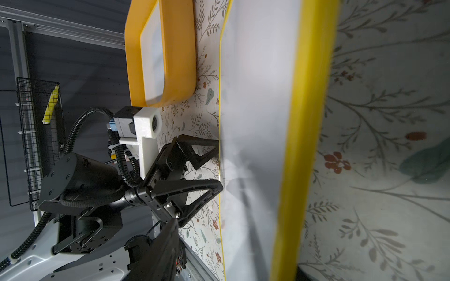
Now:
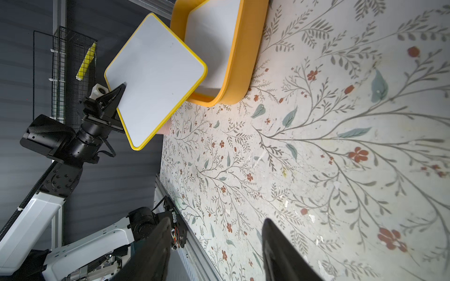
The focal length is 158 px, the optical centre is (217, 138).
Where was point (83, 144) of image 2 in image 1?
moved
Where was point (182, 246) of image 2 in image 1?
[184, 267]
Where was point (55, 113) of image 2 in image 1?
[30, 165]
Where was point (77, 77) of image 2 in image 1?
[44, 121]
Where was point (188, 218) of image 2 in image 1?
[183, 234]
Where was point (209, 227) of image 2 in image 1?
[200, 233]
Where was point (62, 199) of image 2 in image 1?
moved
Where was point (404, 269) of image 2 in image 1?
[354, 186]
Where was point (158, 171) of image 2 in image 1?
hidden
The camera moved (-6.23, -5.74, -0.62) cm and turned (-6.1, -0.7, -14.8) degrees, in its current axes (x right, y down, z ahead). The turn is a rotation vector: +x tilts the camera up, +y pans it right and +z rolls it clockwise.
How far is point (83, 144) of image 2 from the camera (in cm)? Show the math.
Same point in image 1: it moved, so can't triangulate
Depth by eye ~ 35.5 cm
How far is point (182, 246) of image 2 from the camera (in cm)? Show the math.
Same point in image 1: (184, 267)
Lens distortion: small, but non-square pixels can throw off triangulation
Depth by eye ~ 51.5 cm
